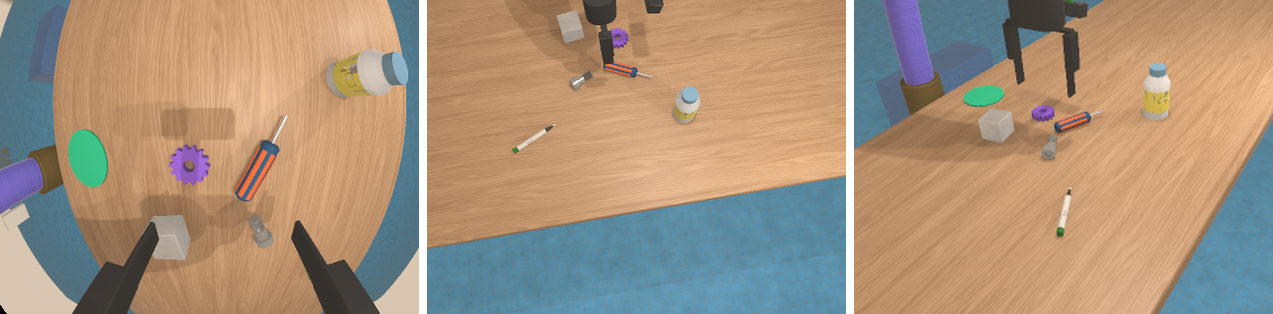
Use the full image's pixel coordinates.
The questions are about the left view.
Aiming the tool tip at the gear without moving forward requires 42mm left and 24mm up.
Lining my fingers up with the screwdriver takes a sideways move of 35mm right.
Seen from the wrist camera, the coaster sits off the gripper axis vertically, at 35mm up.
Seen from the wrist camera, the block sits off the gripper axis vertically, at 44mm down.
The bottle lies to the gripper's right.
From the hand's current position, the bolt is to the right.
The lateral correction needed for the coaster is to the left.
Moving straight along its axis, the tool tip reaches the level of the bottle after 16mm.
